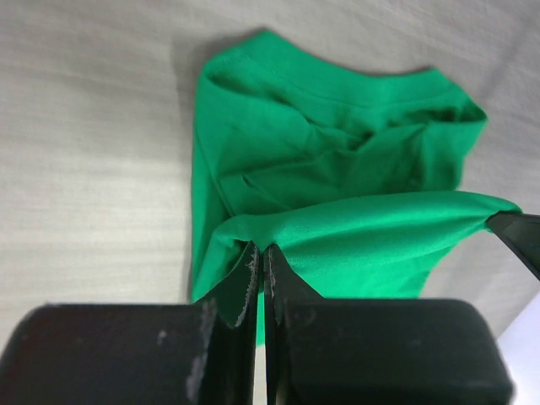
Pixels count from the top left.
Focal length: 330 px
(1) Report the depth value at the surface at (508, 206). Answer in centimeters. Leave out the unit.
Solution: 23
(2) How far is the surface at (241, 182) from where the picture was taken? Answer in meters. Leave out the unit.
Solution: 0.20
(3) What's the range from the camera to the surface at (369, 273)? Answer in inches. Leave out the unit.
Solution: 10
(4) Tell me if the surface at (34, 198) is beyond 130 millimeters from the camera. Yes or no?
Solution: yes
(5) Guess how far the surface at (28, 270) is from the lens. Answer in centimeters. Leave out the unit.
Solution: 19
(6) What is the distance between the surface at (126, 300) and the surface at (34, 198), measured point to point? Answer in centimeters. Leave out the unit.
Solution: 10
